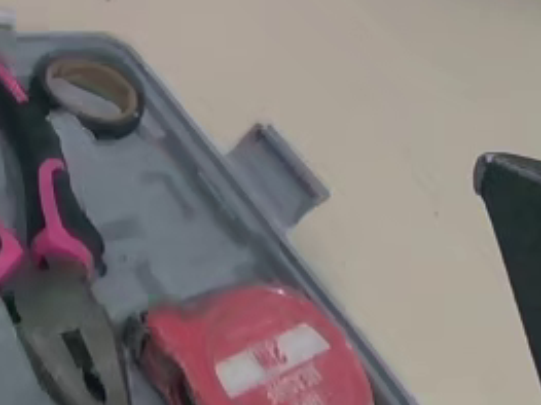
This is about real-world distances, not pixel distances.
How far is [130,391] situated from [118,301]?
0.093 feet

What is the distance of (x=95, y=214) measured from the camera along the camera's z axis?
0.267m

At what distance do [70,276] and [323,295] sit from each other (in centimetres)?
8.3

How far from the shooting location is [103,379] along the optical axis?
21.9cm

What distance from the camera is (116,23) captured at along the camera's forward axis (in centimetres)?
39.4

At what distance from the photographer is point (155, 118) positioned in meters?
0.318

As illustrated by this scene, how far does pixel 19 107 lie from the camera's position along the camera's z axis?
27.5cm

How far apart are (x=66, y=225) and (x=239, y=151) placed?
0.084 m

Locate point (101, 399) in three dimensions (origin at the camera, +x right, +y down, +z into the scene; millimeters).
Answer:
(-44, 51, 217)

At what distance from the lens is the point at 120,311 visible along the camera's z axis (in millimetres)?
242

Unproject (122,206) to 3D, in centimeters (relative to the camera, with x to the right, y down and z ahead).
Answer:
(-5.0, 0.2, 27.6)

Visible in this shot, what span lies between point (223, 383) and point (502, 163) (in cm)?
14.3

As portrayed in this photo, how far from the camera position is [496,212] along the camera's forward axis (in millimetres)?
101

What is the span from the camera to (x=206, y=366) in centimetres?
22.6

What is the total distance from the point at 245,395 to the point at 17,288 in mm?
68

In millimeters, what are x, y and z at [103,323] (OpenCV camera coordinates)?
(-47, 34, 230)

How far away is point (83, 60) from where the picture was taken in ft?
1.045
